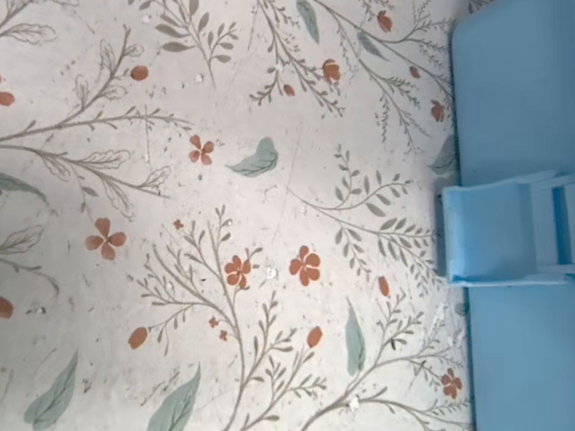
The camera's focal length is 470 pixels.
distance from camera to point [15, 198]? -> It's about 14 cm away.
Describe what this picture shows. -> A white surface printed with orange flowers, green leaves and thin branches, with a blue plastic object along the right edge.
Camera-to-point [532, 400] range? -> 25 cm.
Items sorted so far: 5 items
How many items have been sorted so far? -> 5 items have been sorted so far.
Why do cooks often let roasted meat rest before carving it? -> Resting helps the meat hold on to its juices when it is cut.
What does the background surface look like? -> It is a whitish, scuffed surface with a floral and leafy print.
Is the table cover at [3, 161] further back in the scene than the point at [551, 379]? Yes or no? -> no
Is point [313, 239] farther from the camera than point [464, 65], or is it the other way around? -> Point [464, 65] is the farther one.
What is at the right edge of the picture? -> A light blue plastic object
